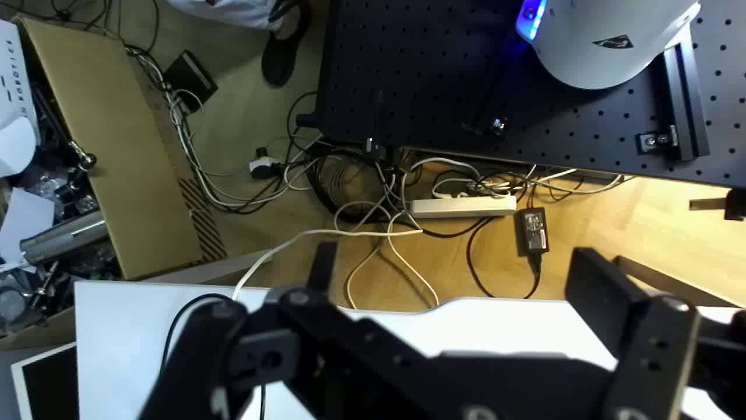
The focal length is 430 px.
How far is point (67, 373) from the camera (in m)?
1.219
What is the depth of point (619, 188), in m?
1.265
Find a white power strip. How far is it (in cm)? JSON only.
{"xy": [467, 206], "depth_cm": 127.2}
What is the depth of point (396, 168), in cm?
134.8
